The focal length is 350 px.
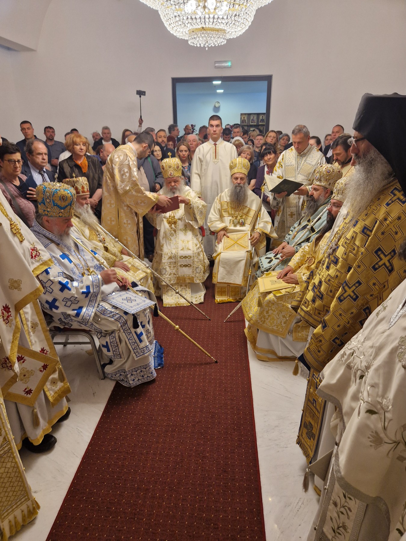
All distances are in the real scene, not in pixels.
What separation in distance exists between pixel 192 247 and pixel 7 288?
10.2 feet

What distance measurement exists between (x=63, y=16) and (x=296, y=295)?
374 inches

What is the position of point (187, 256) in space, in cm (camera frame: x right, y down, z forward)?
(-20, -19, 468)

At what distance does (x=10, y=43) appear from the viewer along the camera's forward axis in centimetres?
820

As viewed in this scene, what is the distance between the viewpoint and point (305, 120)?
890 centimetres

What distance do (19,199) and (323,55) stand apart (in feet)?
27.1

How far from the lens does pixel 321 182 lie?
3309mm

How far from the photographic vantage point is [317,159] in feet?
15.3

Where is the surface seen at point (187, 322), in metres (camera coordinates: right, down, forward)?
(-0.18, 0.61, 4.07)

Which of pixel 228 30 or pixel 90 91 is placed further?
pixel 90 91

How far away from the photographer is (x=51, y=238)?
269 centimetres

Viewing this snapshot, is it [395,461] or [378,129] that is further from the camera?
[378,129]

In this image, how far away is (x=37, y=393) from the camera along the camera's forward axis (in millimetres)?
2084

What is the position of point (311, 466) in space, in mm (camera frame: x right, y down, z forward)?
(475, 858, 1520)

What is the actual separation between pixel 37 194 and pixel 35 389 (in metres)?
1.37

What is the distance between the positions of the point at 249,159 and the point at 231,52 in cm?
478

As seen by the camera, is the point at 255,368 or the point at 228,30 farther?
the point at 228,30

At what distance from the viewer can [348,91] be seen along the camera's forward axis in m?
8.52

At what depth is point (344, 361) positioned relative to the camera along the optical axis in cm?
124

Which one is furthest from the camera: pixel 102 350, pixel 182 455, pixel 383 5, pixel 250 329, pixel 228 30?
pixel 383 5

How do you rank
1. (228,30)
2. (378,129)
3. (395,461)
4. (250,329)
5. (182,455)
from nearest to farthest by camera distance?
(395,461) → (378,129) → (182,455) → (250,329) → (228,30)

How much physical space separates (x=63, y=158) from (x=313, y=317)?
262 inches

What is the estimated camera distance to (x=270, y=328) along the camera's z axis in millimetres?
3217
